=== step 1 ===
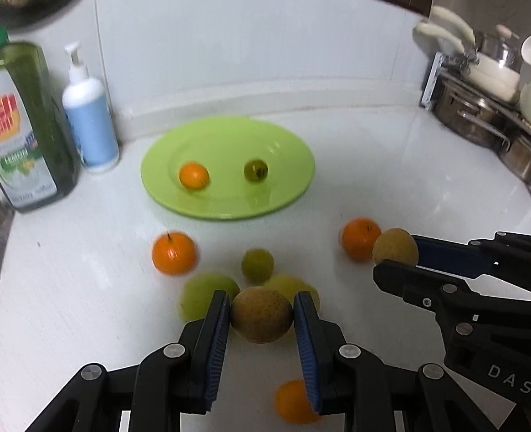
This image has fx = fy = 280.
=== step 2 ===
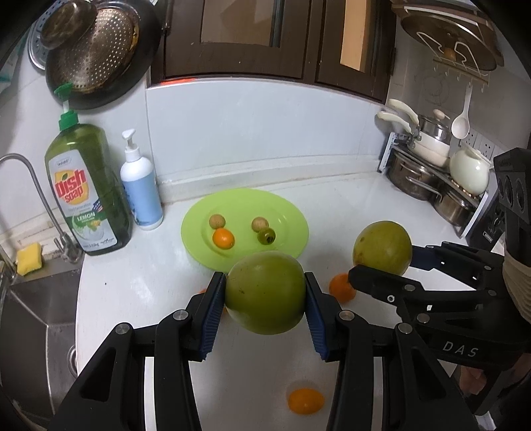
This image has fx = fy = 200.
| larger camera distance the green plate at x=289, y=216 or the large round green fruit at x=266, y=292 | the green plate |
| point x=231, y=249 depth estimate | 326 mm |
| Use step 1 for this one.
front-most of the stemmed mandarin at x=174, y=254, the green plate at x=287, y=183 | the stemmed mandarin |
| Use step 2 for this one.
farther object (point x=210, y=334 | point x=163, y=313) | point x=163, y=313 |
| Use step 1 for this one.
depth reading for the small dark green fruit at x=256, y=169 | 322 mm |
